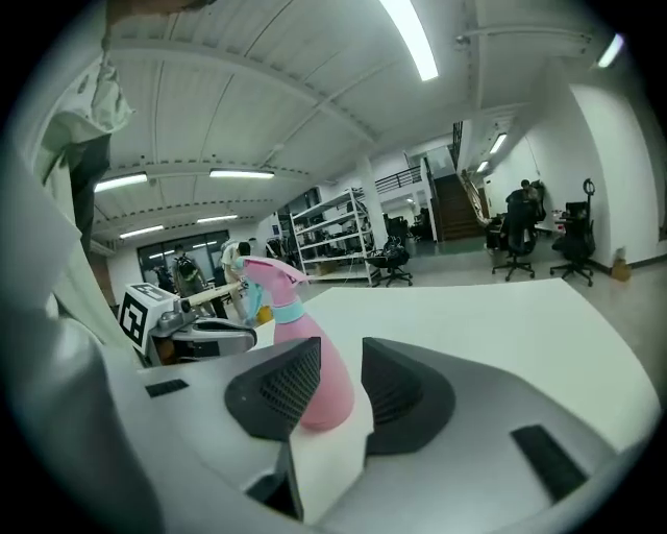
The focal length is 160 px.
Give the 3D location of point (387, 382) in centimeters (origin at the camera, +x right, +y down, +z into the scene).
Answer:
(2.8, 6.4, 7.2)

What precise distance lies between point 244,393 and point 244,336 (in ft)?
0.526

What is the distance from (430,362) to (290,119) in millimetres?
2822

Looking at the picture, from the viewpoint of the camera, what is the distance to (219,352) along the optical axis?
0.153 metres

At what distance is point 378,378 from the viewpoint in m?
0.079

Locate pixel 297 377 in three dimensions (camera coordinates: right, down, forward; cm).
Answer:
(-2.3, 6.6, 8.0)

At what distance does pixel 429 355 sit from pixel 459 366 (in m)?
0.016

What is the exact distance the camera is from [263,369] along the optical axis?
2.42 inches

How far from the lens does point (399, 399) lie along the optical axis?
6.1cm

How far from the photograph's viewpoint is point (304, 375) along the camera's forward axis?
86 mm

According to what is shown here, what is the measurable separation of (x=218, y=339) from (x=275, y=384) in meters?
0.149

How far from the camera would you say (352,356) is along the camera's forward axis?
0.852ft

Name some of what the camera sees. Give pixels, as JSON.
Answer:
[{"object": "teal collar", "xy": [274, 310]}]

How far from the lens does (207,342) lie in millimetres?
145

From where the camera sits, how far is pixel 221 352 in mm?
155
